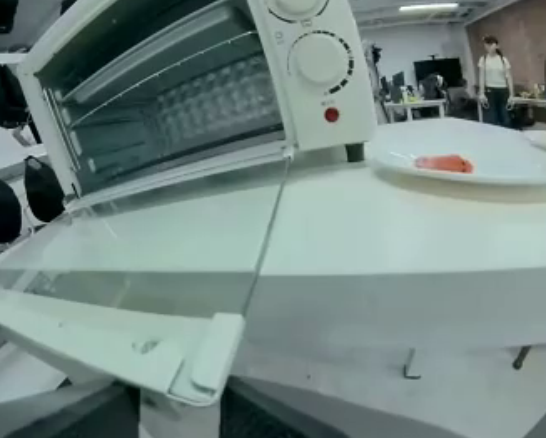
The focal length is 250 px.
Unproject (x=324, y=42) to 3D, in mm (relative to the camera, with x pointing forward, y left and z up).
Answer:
(190, -48, 137)

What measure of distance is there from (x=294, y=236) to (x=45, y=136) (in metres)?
0.395

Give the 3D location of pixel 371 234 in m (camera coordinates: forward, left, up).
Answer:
(0.127, -0.048, -0.007)

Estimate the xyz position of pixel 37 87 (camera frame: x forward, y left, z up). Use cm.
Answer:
(24.5, 32.3, 21.4)

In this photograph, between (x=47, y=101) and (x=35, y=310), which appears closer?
(x=35, y=310)

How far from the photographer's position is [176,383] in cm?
6.7

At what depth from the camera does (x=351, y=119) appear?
21.7 centimetres

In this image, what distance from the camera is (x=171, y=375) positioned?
0.227 feet

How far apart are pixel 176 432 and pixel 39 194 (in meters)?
0.980

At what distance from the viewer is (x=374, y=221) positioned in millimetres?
135

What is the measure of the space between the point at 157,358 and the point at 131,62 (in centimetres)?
33.5

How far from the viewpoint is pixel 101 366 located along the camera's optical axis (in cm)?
7.1

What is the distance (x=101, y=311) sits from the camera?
9.3 cm

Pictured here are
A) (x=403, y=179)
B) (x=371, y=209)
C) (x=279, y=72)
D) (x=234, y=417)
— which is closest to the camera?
(x=234, y=417)

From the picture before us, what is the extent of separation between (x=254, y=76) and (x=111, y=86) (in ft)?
0.791

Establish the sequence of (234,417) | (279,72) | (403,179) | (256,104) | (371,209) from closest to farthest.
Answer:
(234,417), (371,209), (403,179), (279,72), (256,104)

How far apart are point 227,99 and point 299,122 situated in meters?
0.278

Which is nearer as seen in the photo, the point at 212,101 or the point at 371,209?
the point at 371,209

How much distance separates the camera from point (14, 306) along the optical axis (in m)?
0.096

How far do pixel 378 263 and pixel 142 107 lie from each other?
0.535 metres

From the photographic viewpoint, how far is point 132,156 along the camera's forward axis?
1.425 feet

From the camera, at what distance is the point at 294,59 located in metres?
0.201

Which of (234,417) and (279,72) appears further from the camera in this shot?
(279,72)
